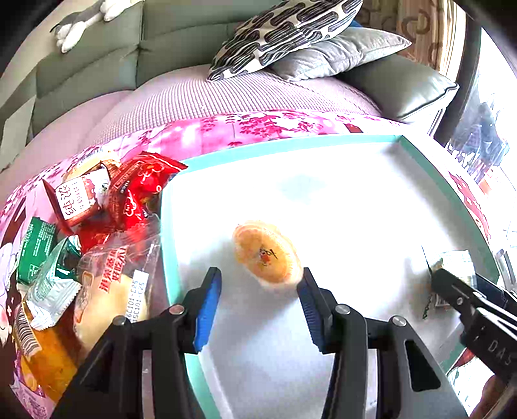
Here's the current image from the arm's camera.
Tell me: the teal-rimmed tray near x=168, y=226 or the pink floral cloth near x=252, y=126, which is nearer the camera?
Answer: the teal-rimmed tray
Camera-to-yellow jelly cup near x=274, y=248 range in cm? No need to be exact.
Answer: 10 centimeters
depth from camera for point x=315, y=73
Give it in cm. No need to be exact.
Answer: 35 centimeters
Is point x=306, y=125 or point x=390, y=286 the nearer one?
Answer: point x=390, y=286
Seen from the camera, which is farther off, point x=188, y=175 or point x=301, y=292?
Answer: point x=188, y=175
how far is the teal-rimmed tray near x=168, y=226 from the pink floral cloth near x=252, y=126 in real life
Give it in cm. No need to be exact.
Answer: 18 centimeters
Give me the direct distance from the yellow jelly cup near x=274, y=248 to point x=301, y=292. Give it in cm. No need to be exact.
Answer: 3 centimeters
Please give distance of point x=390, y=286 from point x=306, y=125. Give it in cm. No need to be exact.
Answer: 22 centimeters
